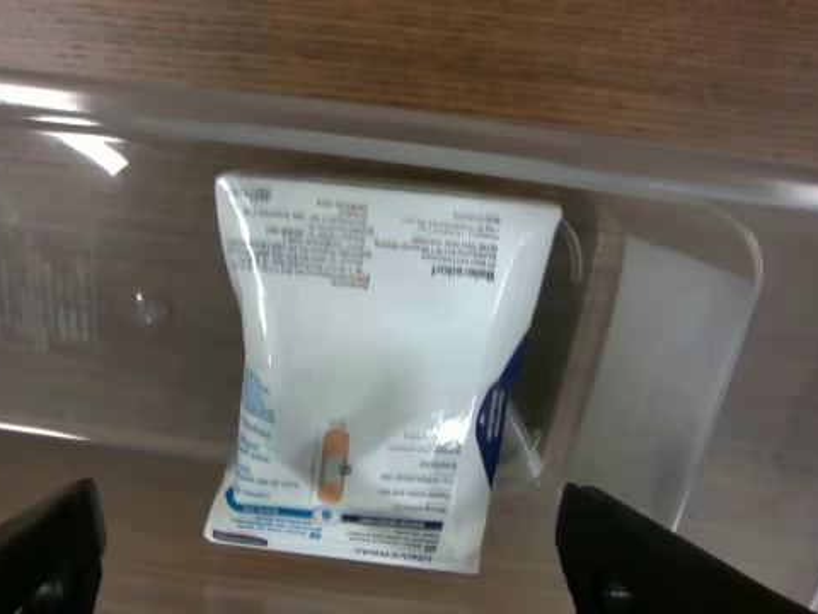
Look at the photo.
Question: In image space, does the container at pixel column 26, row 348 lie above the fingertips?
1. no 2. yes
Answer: 2

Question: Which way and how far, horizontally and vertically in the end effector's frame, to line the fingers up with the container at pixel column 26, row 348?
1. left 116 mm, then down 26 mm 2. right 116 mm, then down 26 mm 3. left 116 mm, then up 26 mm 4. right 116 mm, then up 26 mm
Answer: 1

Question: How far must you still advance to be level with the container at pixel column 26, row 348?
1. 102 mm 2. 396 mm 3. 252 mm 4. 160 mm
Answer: 1

